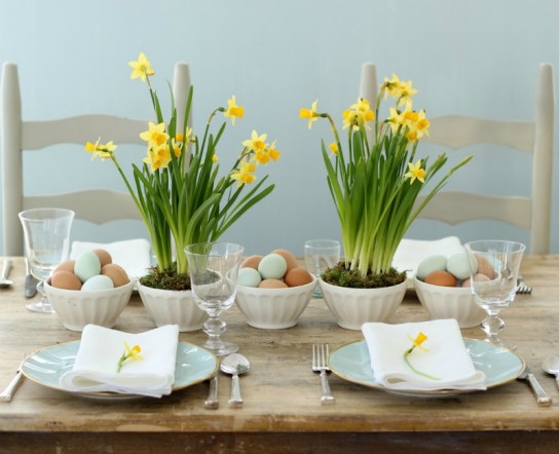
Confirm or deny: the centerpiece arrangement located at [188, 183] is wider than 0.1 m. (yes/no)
yes
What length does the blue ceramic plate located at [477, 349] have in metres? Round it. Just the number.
0.3
